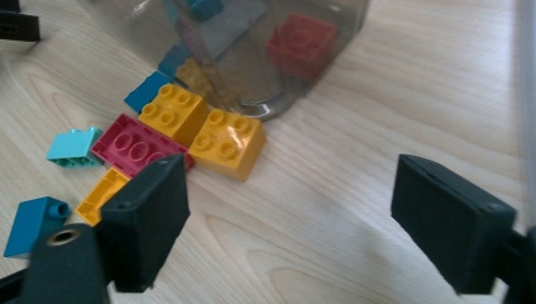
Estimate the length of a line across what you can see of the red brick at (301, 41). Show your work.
Physical span ≈ 2.9 cm
Edges: (289, 74), (312, 16)
Span in pixels = √((312 - 289)² + (74 - 16)²) = 62 px
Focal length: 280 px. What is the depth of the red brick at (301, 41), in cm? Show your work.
Depth = focal length · physical span / span in pixels = 280 · 2.9 / 62 = 13.1 cm
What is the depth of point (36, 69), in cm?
25.3
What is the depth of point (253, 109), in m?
0.15
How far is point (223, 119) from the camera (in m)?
0.15
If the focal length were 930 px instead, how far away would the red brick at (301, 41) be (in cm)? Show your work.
Depth = focal length · physical span / span in pixels = 930 · 2.9 / 62 = 43.5 cm
